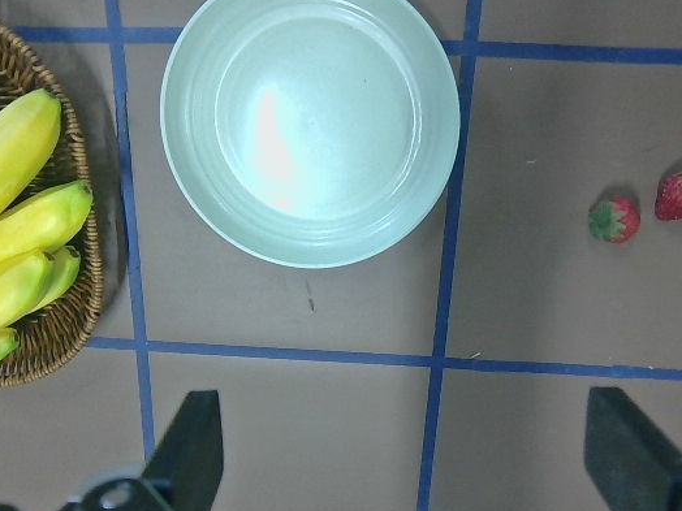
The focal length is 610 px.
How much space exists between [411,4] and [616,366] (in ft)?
1.02

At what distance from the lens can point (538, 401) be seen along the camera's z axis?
0.48m

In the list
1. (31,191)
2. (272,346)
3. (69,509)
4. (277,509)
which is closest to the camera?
(69,509)

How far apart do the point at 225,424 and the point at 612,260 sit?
334 millimetres

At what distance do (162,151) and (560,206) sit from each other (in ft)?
0.94

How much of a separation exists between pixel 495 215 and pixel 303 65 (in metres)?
0.17

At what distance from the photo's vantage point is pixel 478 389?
48.5 cm

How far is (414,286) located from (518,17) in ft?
0.66

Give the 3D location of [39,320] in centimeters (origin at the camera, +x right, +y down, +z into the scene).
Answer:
(-23.2, 5.0, 47.6)

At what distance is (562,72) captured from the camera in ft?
1.31

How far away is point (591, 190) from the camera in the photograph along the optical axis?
425 mm

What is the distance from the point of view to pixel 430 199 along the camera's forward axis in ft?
1.35

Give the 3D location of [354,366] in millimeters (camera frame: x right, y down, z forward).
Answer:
(11, 88, 485)

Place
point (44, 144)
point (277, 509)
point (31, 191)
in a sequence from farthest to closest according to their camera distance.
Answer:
1. point (277, 509)
2. point (31, 191)
3. point (44, 144)

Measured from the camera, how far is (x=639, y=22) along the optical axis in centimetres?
38.7

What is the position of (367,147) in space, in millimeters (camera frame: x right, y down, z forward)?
(18, -74, 418)

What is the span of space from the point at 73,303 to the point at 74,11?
0.680 ft

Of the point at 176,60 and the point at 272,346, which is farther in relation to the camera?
the point at 272,346

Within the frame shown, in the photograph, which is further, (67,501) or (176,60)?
(67,501)

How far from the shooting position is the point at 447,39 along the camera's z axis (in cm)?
39.9

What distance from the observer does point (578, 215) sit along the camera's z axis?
0.43 metres

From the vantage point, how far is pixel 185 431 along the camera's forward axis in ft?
0.40

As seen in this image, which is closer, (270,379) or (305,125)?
(305,125)
